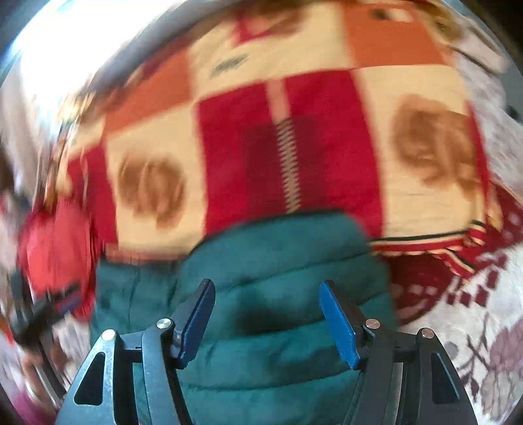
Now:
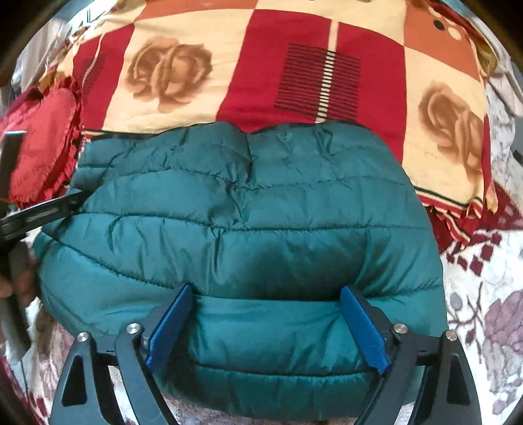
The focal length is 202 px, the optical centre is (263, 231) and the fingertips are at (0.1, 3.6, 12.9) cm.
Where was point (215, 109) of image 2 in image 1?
[202, 223]
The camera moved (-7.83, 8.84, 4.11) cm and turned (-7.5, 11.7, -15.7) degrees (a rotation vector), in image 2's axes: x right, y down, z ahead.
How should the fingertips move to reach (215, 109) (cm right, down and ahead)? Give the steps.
Same point in image 1: (202, 223)
Lens distortion: too large to triangulate
Depth ≈ 24.7 cm
Right of the camera ≈ -6.9 cm
Down from the camera ≈ -17.6 cm
From the fingertips = (right, down, depth) - fingertips = (-6.9, -17.6, 24.7) - (0.1, 3.6, 12.9) = (-7.0, -21.2, 11.8) cm
Would closing now pinch that exact spot? no
